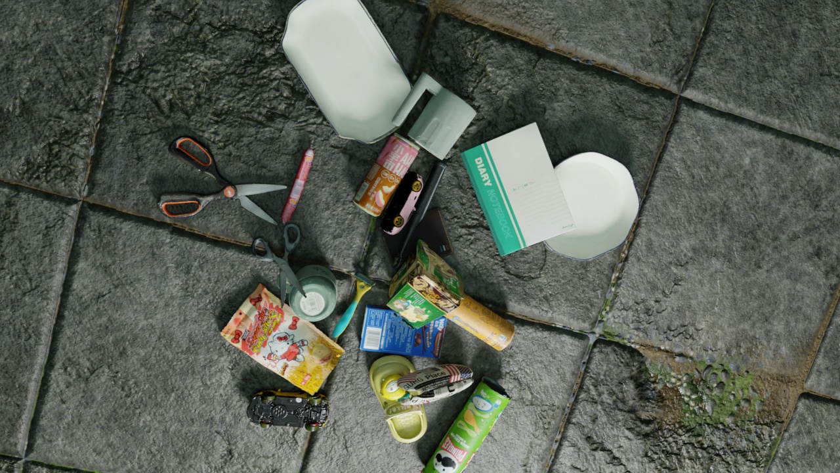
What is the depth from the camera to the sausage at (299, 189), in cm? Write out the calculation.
Opposite edges: (312, 147), (283, 224)
Actual size parallel to the image plane ≈ 14.7 cm
Size in the image = √((312 - 283)² + (224 - 147)²) = 82 px
Focal length ≈ 600 px
Depth = focal length · actual size / size in the image = 600 · 14.7 / 82 = 107.6 cm
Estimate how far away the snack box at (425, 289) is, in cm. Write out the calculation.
Opposite edges: (405, 262), (457, 307)
Actual size parallel to the image plane ≈ 12.6 cm
Size in the image = √((457 - 405)² + (307 - 262)²) = 69 px
Depth = focal length · actual size / size in the image = 600 · 12.6 / 69 = 109.6 cm
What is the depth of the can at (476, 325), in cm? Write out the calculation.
Opposite edges: (456, 307), (510, 342)
Actual size parallel to the image plane ≈ 12.4 cm
Size in the image = √((510 - 456)² + (342 - 307)²) = 64 px
Depth = focal length · actual size / size in the image = 600 · 12.4 / 64 = 116.2 cm
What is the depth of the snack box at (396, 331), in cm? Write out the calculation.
Opposite edges: (362, 327), (442, 340)
Actual size parallel to the image plane ≈ 15.6 cm
Size in the image = √((442 - 362)² + (340 - 327)²) = 81 px
Depth = focal length · actual size / size in the image = 600 · 15.6 / 81 = 115.6 cm
